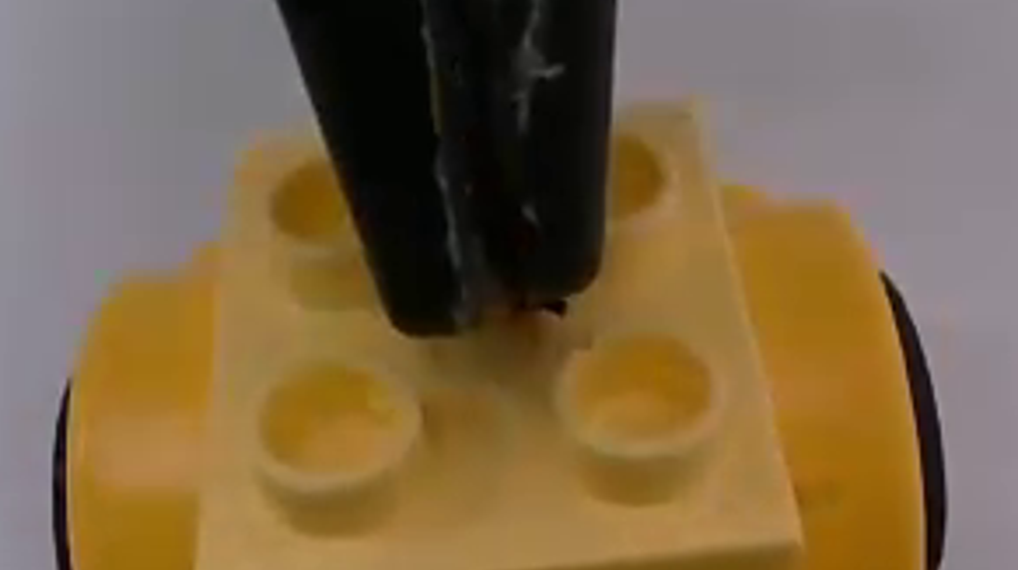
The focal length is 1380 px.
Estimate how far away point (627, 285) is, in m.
0.08
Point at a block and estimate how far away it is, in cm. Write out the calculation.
Position in the image: (519, 526)
Endpoints: (203, 456), (771, 407)
Apparent span = √((771 − 203)² + (456 − 407)²) = 570 px
Real span ≈ 3.3 cm
Distance = focal length × real span ÷ apparent span = 1380 × 3.3 ÷ 570 = 8.0 cm
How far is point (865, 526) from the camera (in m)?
0.09
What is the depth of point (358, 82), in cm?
6.7
